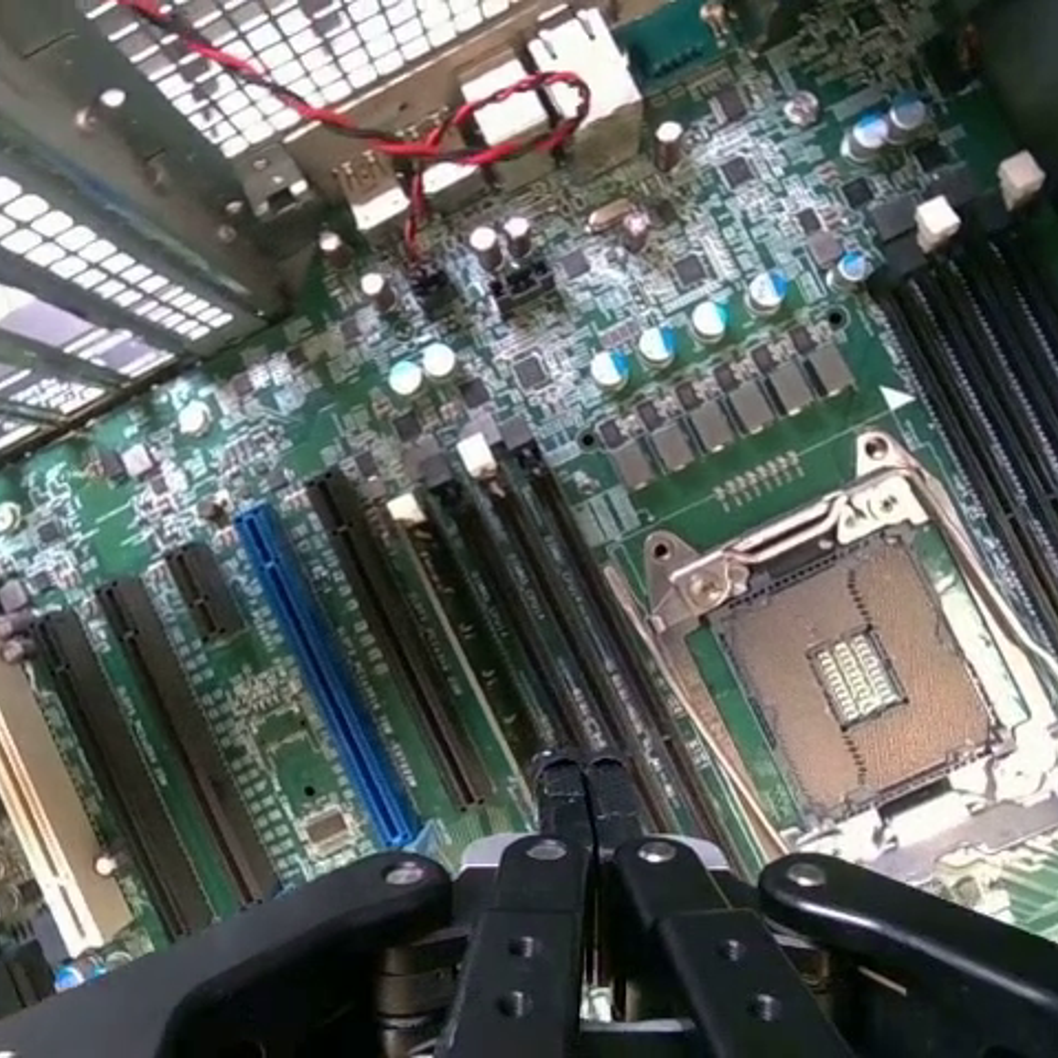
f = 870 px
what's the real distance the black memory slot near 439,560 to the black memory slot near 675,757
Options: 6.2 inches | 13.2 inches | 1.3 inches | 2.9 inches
2.9 inches
